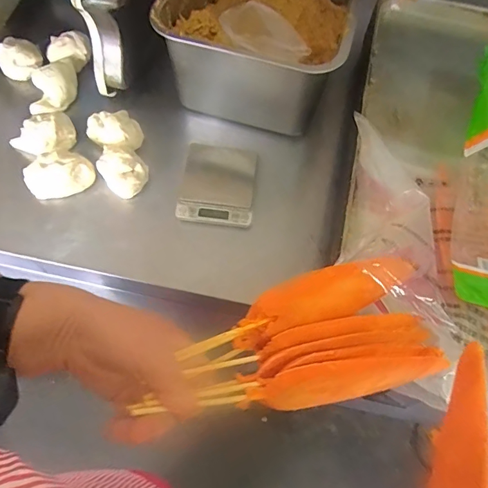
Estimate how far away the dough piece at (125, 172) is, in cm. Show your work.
Endpoints: (103, 147), (143, 188)
True size: about 7.9 cm
Size in pixels = sqrt((143 - 103)^2 + (188 - 147)^2) = 57 px
Focal length: about 420 px
Distance from the camera = focal length * true size / size in pixels = 420 * 7.9 / 57 = 58.2 cm
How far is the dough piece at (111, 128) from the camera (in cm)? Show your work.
Endpoints: (86, 124), (143, 133)
True size: about 8.4 cm
Size in pixels = sqrt((143 - 86)^2 + (133 - 124)^2) = 58 px
Distance from the camera = focal length * true size / size in pixels = 420 * 8.4 / 58 = 60.8 cm
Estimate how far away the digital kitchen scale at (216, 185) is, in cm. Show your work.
Endpoints: (223, 147), (212, 224)
True size: about 11.1 cm
Size in pixels = sqrt((223 - 212)^2 + (224 - 147)^2) = 78 px
Distance from the camera = focal length * true size / size in pixels = 420 * 11.1 / 78 = 59.8 cm
